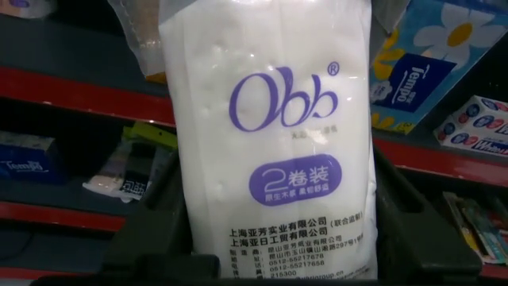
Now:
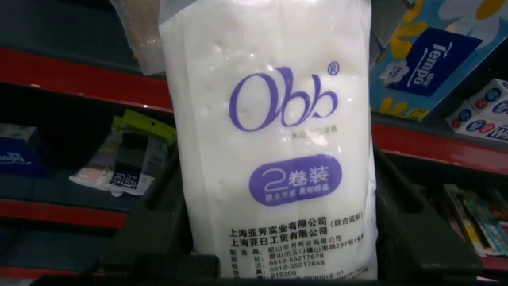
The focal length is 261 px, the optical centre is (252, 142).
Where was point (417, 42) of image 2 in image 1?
[397, 65]
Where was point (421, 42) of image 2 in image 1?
[400, 65]
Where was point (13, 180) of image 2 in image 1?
[32, 187]
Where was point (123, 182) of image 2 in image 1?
[132, 189]
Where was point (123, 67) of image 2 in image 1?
[134, 88]
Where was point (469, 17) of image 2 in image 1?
[441, 45]
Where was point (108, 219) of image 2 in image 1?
[117, 224]
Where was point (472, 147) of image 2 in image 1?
[458, 158]
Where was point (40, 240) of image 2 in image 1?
[54, 243]
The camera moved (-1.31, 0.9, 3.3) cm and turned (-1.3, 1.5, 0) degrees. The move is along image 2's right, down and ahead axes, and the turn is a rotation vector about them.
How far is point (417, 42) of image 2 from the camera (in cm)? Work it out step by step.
In image 1: (397, 65)
Lens distortion: small
Without the rotation = (397, 65) rotated by (1.3, -1.5, 0) degrees = (389, 60)
Parallax in x = 389 - 417 = -28 px
Pixels from centre = 389 - 252 = 137 px
Depth = (focal length * move right - pixels from centre * move ahead) / parallax = (261 * (-1.31) - 137 * 3.3) / (-28) = (-341.91 - 452.1) / (-28) = -794.01 / (-28) = 28.4 cm
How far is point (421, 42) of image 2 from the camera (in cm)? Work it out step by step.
In image 1: (400, 65)
Lens distortion: small
Without the rotation = (400, 65) rotated by (1.3, -1.5, 0) degrees = (392, 60)
Parallax in x = 392 - 421 = -29 px
Pixels from centre = 392 - 252 = 140 px
Depth = (focal length * move right - pixels from centre * move ahead) / parallax = (261 * (-1.31) - 140 * 3.3) / (-29) = (-341.91 - 462) / (-29) = -803.91 / (-29) = 27.7 cm
